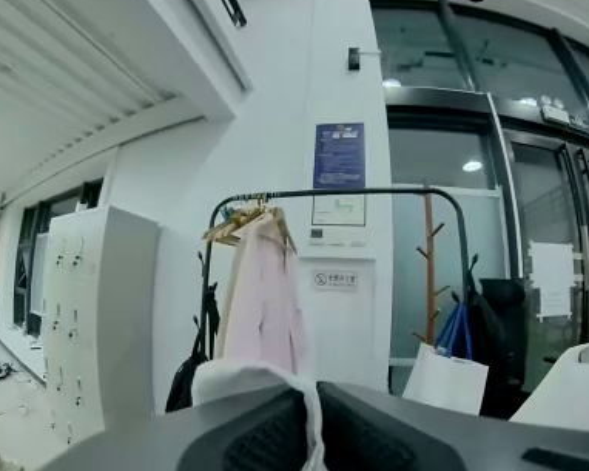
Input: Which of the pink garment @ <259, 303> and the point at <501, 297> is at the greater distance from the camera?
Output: The point at <501, 297>
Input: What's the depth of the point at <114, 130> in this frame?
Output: About 1.97 m
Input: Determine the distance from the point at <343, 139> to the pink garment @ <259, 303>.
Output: About 1.13 m
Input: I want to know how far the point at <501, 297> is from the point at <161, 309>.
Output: About 2.18 m
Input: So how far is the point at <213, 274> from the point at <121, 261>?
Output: About 0.59 m
